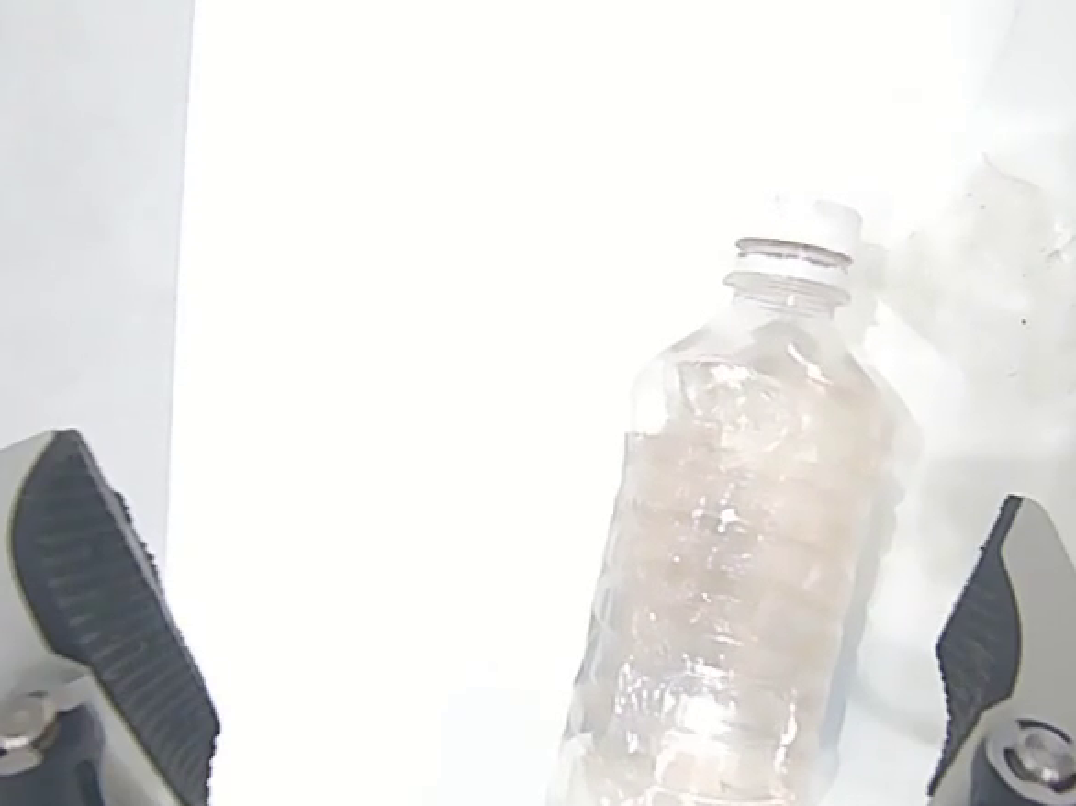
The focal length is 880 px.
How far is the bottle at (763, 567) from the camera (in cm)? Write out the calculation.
Physical span ≈ 6.3 cm
Edges: (609, 535), (857, 587)
Apparent span = √((857 - 609)² + (587 - 535)²) = 253 px
Depth = focal length × physical span / apparent span = 880 × 6.3 / 253 = 21.9 cm
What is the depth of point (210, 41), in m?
0.323
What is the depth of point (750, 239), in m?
0.214
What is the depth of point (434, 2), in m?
0.289
